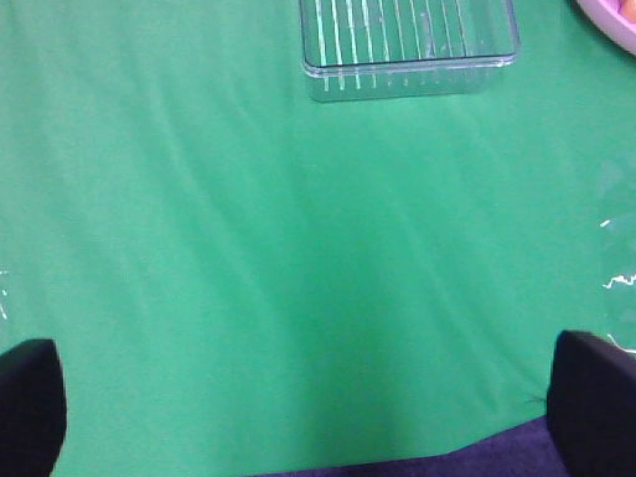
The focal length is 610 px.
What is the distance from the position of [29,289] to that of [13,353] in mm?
285

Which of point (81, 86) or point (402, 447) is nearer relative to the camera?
point (402, 447)

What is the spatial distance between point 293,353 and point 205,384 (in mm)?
54

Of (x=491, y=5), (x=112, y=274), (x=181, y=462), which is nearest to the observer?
(x=181, y=462)

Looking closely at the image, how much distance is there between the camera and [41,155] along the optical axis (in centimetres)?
39.1

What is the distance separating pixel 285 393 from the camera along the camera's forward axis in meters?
0.356

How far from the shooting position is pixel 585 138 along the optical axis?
1.348ft

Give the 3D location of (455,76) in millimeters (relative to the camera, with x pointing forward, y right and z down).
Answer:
(395, 89, -105)

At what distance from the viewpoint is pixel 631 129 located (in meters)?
0.414

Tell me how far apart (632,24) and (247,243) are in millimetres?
309

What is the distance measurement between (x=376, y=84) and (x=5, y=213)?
24.6 cm

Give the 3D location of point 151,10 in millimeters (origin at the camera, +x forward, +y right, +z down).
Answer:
(423, -116, -160)

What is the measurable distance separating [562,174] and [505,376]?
13.8 cm

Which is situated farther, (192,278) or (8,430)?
(192,278)

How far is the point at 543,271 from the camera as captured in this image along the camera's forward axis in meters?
0.384

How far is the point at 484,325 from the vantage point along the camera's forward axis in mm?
372

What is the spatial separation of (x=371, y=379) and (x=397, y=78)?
7.32 inches

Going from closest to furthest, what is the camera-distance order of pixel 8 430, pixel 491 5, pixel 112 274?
pixel 8 430, pixel 112 274, pixel 491 5

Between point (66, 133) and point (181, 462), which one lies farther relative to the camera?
point (66, 133)

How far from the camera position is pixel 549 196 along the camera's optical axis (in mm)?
398

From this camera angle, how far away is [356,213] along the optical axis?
1.275 ft

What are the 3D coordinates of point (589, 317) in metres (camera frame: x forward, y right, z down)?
(0.376, 0.163, 0.048)

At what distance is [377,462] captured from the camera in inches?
13.97
